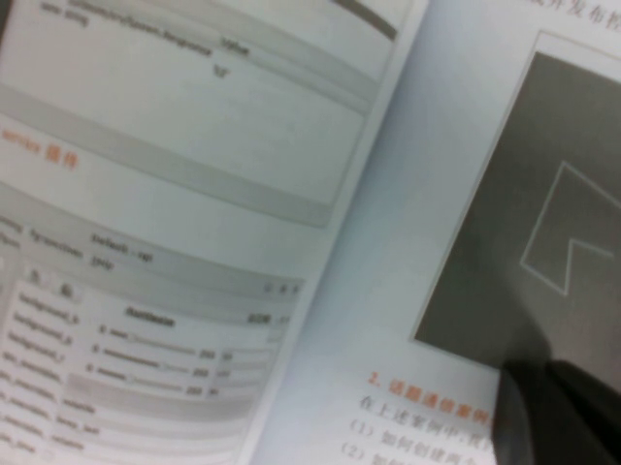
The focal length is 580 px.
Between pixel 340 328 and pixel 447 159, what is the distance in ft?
0.13

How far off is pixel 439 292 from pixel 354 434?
0.04 m

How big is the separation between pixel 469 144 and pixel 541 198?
18 millimetres

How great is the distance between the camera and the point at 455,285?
118mm

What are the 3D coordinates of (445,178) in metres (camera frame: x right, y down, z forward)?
(0.028, -0.014, 0.116)

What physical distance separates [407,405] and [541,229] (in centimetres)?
4.6

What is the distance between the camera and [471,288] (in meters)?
0.12

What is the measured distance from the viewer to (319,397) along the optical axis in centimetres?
12.6

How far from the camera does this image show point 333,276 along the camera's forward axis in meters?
0.12

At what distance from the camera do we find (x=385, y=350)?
0.395 feet

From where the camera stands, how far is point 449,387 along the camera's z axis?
12.0 cm

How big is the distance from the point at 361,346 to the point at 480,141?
47 millimetres

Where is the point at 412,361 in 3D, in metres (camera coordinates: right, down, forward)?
(0.022, 0.023, 0.120)

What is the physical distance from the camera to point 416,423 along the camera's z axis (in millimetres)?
126

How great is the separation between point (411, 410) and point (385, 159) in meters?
0.05

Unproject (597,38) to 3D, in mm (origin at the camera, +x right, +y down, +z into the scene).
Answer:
(57, -41, 115)

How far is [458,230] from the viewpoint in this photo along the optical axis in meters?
0.12

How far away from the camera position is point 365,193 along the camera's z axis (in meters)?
0.12
